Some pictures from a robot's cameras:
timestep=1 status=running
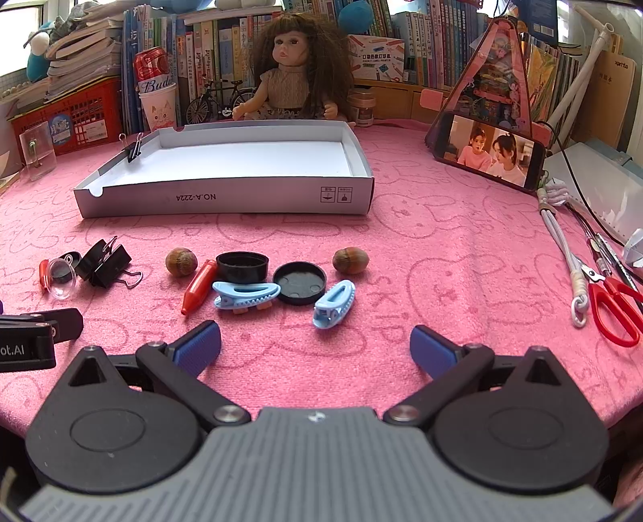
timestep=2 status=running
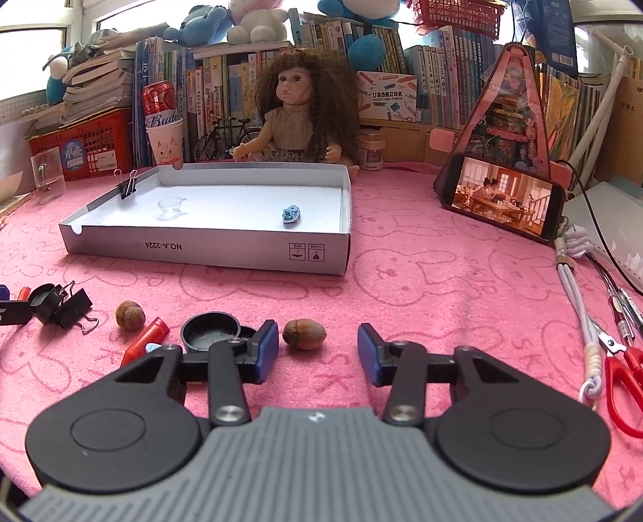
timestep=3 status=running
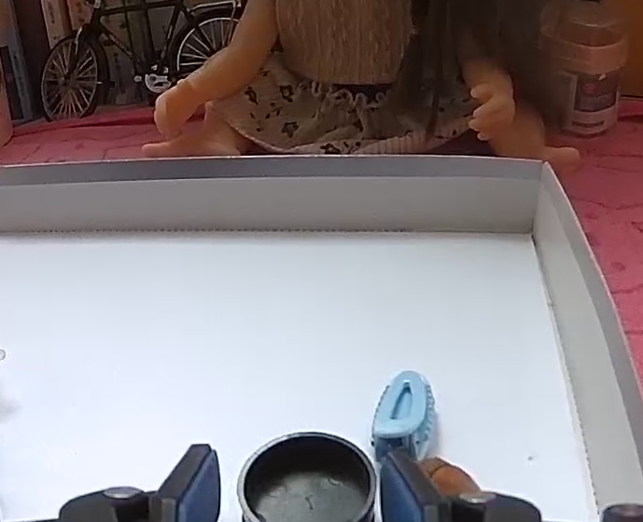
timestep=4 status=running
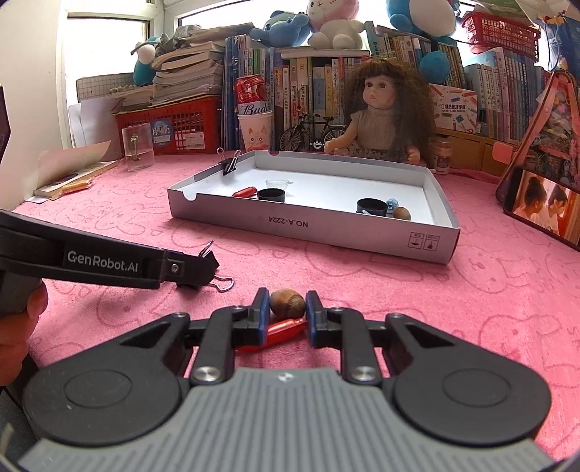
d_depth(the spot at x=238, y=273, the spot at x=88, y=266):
4.9 in.
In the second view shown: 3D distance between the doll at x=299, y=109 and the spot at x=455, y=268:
14.3 in.
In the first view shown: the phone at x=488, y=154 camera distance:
14.2 in.
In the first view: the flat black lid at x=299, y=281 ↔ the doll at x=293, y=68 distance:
16.6 in.
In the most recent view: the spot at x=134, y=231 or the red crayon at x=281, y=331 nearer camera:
The red crayon at x=281, y=331.
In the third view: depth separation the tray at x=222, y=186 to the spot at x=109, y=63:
5.8 in.
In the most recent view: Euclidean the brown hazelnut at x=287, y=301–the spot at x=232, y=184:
11.3 in.
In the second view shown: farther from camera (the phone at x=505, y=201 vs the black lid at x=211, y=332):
The phone.
